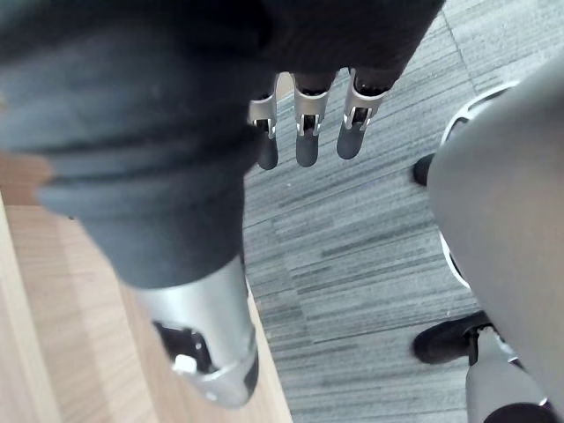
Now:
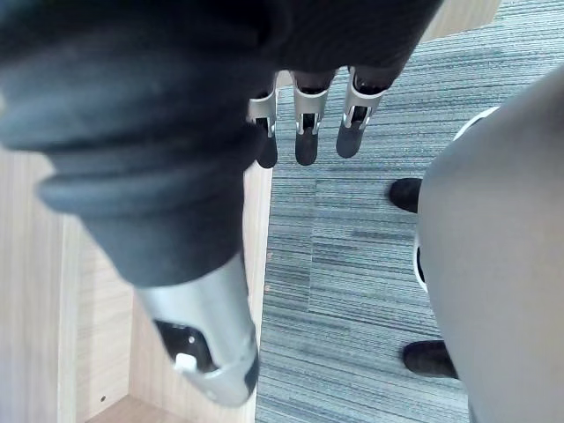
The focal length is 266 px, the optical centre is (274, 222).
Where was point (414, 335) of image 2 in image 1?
[415, 328]
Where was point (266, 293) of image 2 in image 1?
[269, 340]
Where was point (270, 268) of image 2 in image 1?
[264, 315]
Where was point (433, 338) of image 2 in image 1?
[433, 324]
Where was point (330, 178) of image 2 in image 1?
[282, 213]
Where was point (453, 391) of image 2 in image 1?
hidden
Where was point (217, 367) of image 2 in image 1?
on the gripper
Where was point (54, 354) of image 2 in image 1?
out of view
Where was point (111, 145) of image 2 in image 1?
on the gripper
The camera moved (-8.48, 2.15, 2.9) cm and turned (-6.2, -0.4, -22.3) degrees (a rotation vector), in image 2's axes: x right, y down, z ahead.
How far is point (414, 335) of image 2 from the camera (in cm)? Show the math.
Match in image 1: (415, 328)
Lens distortion: small
Corrected for the turn = (415, 328) rotated by (6.2, 0.4, 22.3) degrees = (368, 340)
Shift in x = 368 - 414 = -46 px
Pixels from centre = 368 - 274 = 94 px
Depth = (focal length * move right - pixels from centre * move ahead) / shift = (266 * (-8.48) - 94 * 2.9) / (-46) = (-2255.68 - 272.6) / (-46) = -2528.28 / (-46) = 55.0 cm
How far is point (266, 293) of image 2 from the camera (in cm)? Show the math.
Match in image 1: (269, 340)
Lens distortion: small
Corrected for the turn = (269, 340) rotated by (6.2, 0.4, 22.3) degrees = (234, 298)
Shift in x = 234 - 266 = -32 px
Pixels from centre = 234 - 274 = -40 px
Depth = (focal length * move right - pixels from centre * move ahead) / shift = (266 * (-8.48) - (-40) * 2.9) / (-32) = (-2255.68 - (-116)) / (-32) = -2139.68 / (-32) = 66.9 cm
